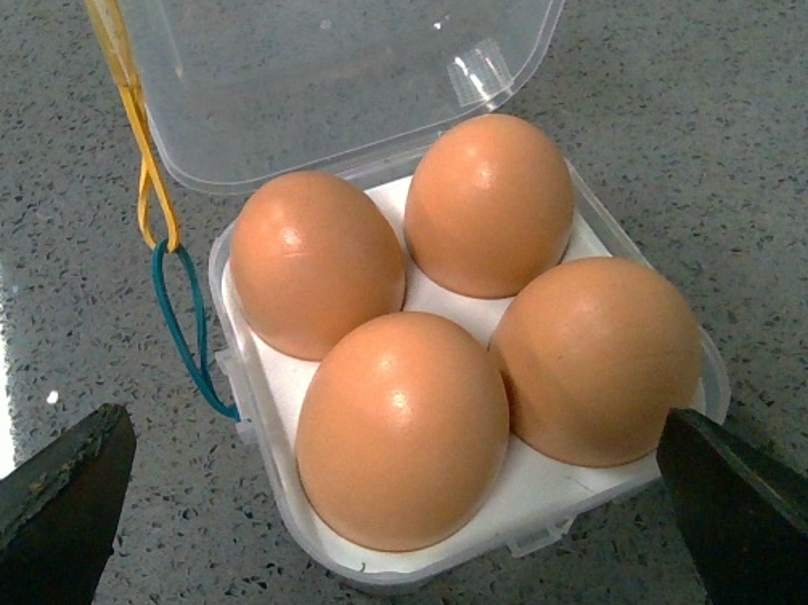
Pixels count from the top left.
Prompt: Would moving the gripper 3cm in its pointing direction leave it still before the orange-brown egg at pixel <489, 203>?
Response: Yes.

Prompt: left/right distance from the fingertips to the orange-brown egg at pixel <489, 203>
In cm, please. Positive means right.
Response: 2.7

